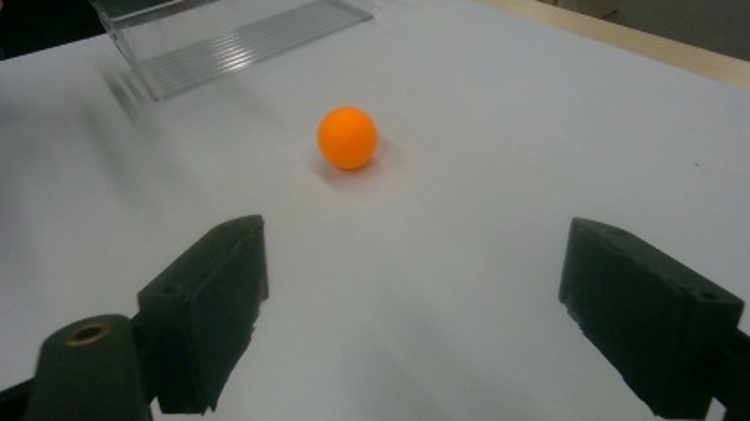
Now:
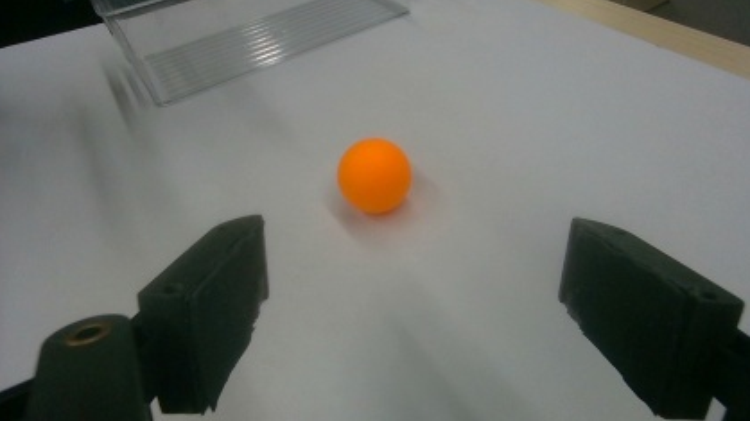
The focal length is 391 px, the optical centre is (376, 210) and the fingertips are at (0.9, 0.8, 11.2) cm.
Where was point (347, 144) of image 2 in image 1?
[325, 112]
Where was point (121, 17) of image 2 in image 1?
[125, 23]
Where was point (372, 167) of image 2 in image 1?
[345, 128]
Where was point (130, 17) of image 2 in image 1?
[132, 25]
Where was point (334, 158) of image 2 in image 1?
[315, 125]
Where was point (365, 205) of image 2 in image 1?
[340, 161]
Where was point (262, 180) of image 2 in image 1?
[253, 152]
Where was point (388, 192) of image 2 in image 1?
[359, 150]
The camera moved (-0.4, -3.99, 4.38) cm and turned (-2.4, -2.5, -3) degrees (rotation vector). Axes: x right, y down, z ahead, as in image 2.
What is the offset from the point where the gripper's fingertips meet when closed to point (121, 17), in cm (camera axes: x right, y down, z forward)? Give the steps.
Match in image 1: (125, 23)
Lens distortion: small
Without the rotation = (125, 23) rotated by (2.4, 2.5, 3) degrees = (154, -5)
Parallax in x = 154 - 121 = 33 px
Pixels from centre = 154 - 376 = -222 px
Depth = (focal length * move right - pixels from centre * move ahead) / parallax = (391 * (-0.4) - (-222) * 4.38) / 33 = (-156.4 - (-972.36)) / 33 = 815.96 / 33 = 24.7 cm
Right of the camera ~ -16.4 cm
Down from the camera ~ -12.4 cm
Offset = (right, down, depth) - fingertips = (-16.4, -12.4, 24.7) - (0.9, 0.8, 11.2) = (-17.3, -13.2, 13.5) cm
Between the fingers? no
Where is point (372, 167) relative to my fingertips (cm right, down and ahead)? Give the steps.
Match in image 1: (345, 128)
Lens distortion: small
Without the rotation = (345, 128) rotated by (2.4, 2.5, 3) degrees = (367, 110)
Parallax in y = 110 - 167 = -57 px
Pixels from centre = 110 - 210 = -100 px
Depth = (focal length * move down - pixels from centre * move ahead) / parallax = (391 * (-3.99) - (-100) * 4.38) / (-57) = (-1560.09 - (-438)) / (-57) = -1122.09 / (-57) = 19.7 cm
Right of the camera = (x - centre x) * depth / focal length = (372 - 376) * 19.7 / 391 = -0.2 cm
Down from the camera = (y - centre y) * depth / focal length = (167 - 210) * 19.7 / 391 = -2.2 cm
Offset = (right, down, depth) - fingertips = (-0.2, -2.2, 19.7) - (0.9, 0.8, 11.2) = (-1.1, -3.0, 8.5) cm
Between the fingers? no
